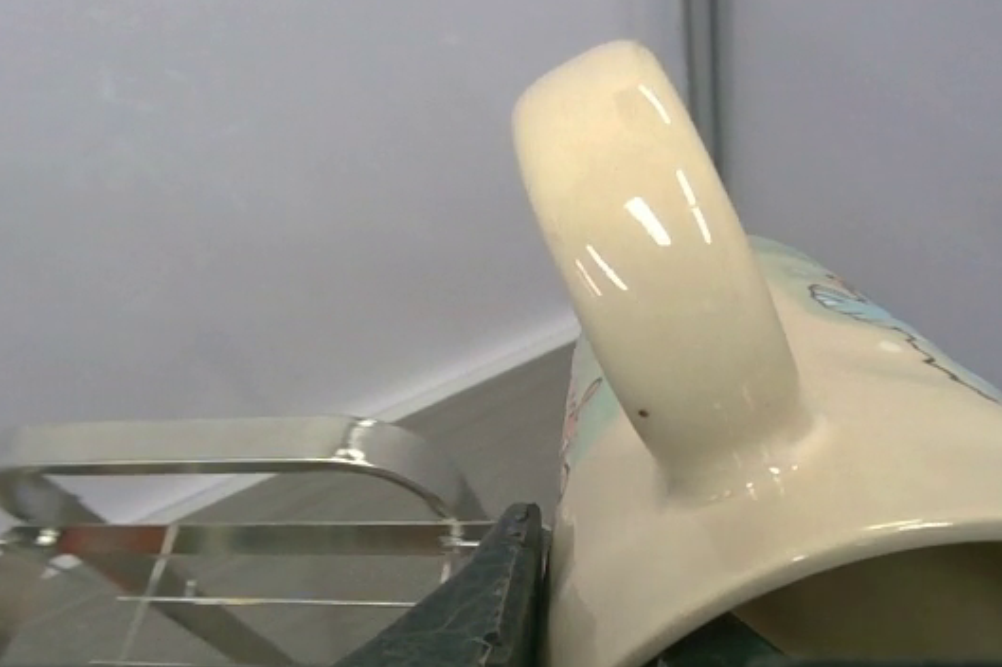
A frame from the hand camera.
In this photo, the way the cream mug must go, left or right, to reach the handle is left.
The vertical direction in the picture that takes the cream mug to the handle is up.
